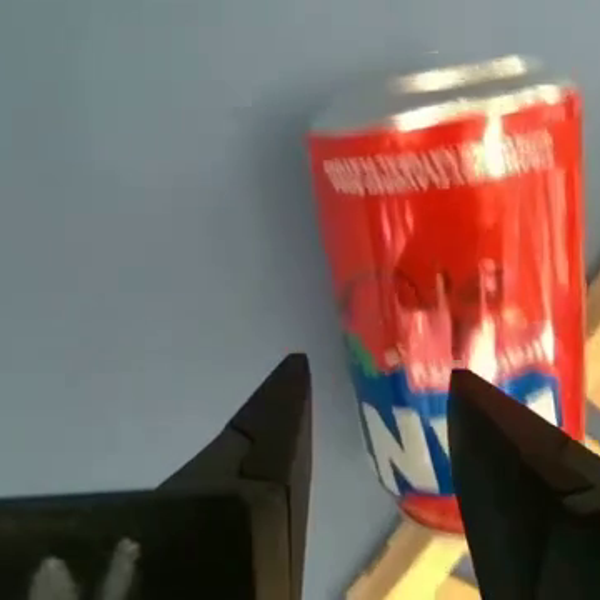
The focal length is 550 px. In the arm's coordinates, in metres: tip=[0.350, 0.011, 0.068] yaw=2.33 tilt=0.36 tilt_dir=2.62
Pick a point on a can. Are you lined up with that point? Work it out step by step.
Can: pixel (455, 317)
Going straight down, the gripper lands at: (295, 309)
Error right in the image ≈ 0.022 m
Error up in the image ≈ 0.010 m
Image right, in the arm's axes = (cos(yaw), sin(yaw)) = (cos(2.33), sin(2.33)) = (-0.688, 0.725)
Image up, in the arm's axes = (-sin(yaw), cos(yaw)) = (-0.725, -0.688)
Move = error right × image right + error up × image up = 0.022 × (-0.688, 0.725) + 0.010 × (-0.725, -0.688) = (-0.022, 0.009) m
Target = tip + move = (0.350, 0.011) + (-0.022, 0.009) = (0.328, 0.020) m
Length of the move = √((-0.022)² + 0.009²) = 0.024 m
Lined up (within 0.02 m)? 0.024 ≥ 0.02, so no
